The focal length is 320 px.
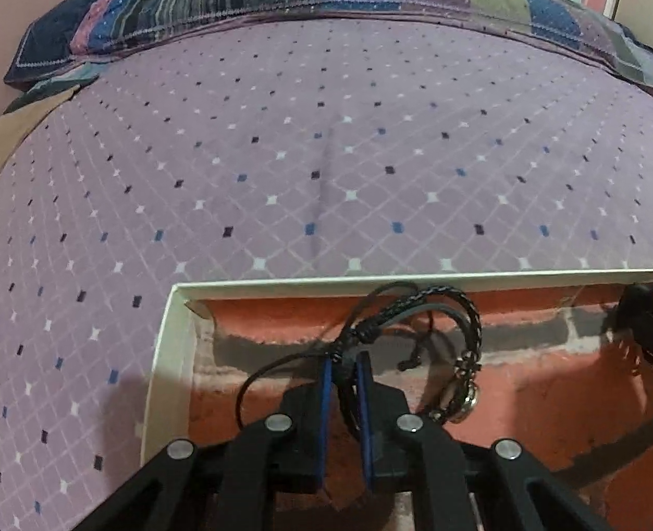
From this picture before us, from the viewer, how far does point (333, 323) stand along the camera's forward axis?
0.496ft

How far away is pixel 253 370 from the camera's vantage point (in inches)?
5.63

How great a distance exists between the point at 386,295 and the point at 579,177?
9.47 inches

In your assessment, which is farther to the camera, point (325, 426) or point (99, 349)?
point (99, 349)

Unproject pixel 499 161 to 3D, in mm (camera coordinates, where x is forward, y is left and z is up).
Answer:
(224, -139, 85)

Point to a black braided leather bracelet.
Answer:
[469,347]

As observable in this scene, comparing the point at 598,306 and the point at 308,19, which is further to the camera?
the point at 308,19

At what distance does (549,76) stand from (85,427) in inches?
27.95

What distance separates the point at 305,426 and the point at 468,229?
0.160 metres

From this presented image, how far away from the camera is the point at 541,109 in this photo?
0.956 feet

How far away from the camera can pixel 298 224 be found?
197 mm

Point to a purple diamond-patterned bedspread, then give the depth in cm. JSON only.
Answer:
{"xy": [341, 170], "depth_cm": 22.1}

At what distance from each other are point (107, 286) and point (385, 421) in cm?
19.1

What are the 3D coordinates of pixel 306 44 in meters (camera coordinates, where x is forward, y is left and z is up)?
(0.409, 0.035, 0.341)

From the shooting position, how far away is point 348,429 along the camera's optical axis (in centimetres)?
11.5

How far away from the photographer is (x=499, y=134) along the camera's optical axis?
248mm

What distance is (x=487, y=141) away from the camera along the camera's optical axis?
24.1 centimetres

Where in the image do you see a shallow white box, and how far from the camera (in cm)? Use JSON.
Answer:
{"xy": [161, 352], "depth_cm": 11.8}

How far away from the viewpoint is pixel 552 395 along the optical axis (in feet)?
0.408

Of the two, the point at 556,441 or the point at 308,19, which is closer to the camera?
the point at 556,441
